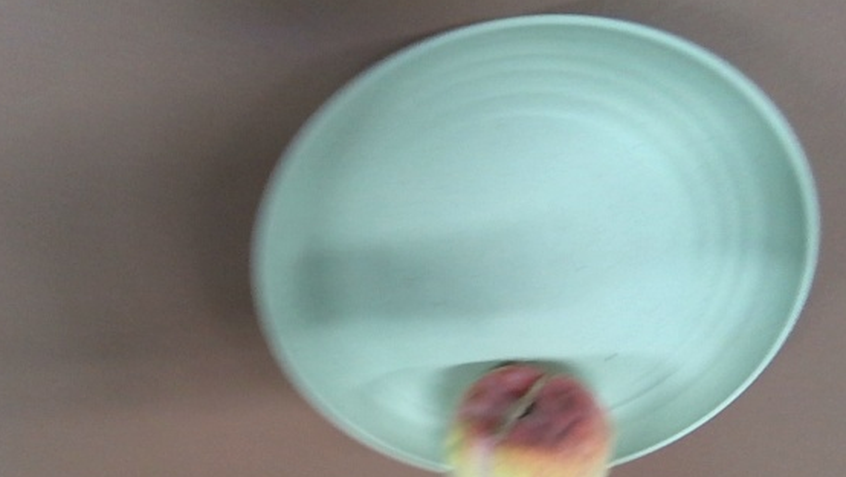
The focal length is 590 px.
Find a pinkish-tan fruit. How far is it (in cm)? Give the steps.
Pixel: (532, 447)
Edge pixels: (453, 425), (606, 476)
Size in pixels = √((606 − 453)² + (476 − 425)²) = 161 px
Actual size ≈ 7.0 cm
Depth = focal length × actual size ÷ size in pixels = 590 × 7.0 ÷ 161 = 25.7 cm
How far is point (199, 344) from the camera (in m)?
0.31
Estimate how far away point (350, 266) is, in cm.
26.4
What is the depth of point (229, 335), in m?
0.31
